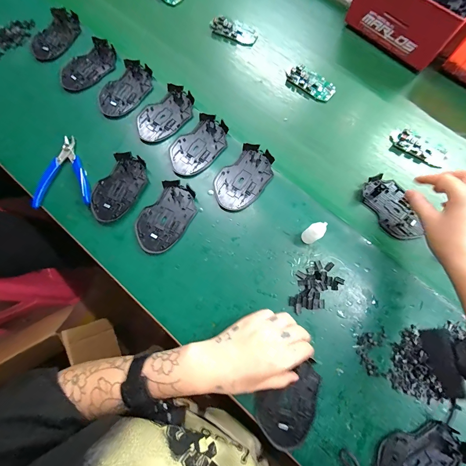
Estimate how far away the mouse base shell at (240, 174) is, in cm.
40.6
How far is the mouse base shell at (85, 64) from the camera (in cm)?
46.3
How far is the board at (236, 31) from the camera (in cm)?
50.2
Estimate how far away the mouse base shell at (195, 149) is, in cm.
42.2
